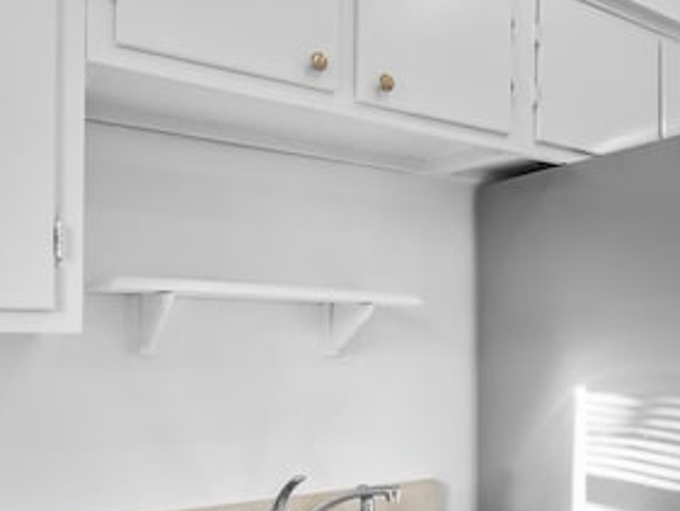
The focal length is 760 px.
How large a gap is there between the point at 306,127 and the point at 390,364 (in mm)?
634

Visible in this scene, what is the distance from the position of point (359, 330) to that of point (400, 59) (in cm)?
64

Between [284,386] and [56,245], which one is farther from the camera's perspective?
[284,386]

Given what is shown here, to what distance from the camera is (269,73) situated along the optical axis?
1395 millimetres

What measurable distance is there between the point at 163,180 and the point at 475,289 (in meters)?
0.88

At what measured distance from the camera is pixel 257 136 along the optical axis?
1.68 metres

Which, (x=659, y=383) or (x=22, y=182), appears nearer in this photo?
(x=22, y=182)

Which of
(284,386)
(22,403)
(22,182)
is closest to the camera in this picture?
(22,182)

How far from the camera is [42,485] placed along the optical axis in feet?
4.75

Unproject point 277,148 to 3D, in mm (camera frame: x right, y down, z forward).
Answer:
(-134, -232, 1761)

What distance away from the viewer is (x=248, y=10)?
4.52 ft

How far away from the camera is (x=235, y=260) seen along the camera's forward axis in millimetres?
1702

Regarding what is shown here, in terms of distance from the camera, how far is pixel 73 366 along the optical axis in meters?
1.51

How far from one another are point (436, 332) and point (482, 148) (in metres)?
0.52

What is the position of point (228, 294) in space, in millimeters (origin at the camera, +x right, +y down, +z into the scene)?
(-205, 77, 1457)

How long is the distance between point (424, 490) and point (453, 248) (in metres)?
0.64

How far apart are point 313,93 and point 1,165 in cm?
54

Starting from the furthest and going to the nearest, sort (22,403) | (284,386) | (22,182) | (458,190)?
(458,190)
(284,386)
(22,403)
(22,182)

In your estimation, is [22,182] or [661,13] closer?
[22,182]

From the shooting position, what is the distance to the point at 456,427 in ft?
6.47

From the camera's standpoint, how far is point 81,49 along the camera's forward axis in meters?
1.24

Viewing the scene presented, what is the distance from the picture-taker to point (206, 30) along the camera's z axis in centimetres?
134

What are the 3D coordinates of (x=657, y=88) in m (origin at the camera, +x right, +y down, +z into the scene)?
(0.82, -0.43, 1.95)
